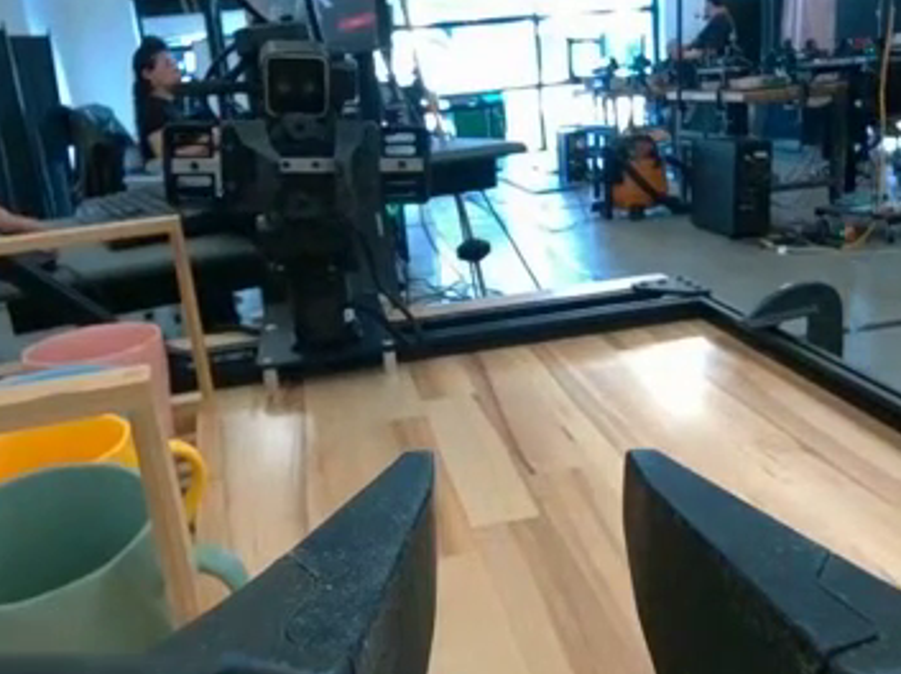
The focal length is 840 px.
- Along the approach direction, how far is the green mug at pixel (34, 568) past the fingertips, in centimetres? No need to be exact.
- 19 cm.
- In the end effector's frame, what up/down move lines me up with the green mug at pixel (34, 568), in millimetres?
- 154 mm down.
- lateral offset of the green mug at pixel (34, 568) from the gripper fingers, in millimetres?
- 189 mm left.
